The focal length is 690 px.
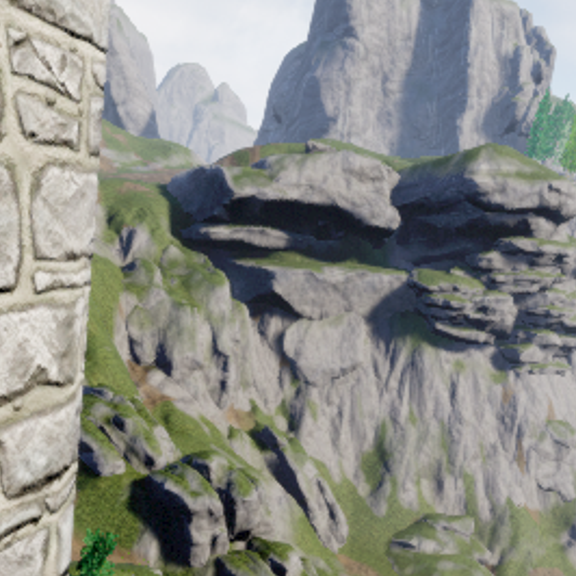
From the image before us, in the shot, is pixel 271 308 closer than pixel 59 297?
No

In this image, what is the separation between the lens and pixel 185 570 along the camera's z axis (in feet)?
135

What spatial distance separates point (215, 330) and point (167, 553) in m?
29.8

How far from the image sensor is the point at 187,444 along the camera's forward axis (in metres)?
57.3

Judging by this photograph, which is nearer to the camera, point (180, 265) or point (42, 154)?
point (42, 154)

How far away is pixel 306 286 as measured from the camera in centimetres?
7722

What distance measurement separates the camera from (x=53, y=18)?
3.99 meters

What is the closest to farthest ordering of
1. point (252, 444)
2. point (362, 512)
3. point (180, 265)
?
point (252, 444) < point (362, 512) < point (180, 265)

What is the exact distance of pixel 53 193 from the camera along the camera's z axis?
417 centimetres

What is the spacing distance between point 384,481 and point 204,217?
3522cm

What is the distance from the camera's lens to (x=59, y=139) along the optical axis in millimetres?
4158

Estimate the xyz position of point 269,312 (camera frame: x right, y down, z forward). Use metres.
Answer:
(-1.68, 3.15, 78.39)

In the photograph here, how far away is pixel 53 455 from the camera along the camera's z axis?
450 centimetres

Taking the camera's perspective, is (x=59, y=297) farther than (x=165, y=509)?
No

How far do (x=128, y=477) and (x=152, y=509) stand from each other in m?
2.87

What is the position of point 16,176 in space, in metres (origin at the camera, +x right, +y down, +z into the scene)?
(-1.43, -0.57, 3.93)

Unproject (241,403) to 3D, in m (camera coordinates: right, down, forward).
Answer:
(-4.44, 12.16, 70.94)

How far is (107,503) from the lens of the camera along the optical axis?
4349cm

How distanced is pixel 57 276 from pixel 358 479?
72.6 m

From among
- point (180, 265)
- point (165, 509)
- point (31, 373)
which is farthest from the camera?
point (180, 265)

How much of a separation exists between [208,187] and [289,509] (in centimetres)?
3824

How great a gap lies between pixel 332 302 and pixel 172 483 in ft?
130

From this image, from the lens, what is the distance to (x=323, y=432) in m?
74.2
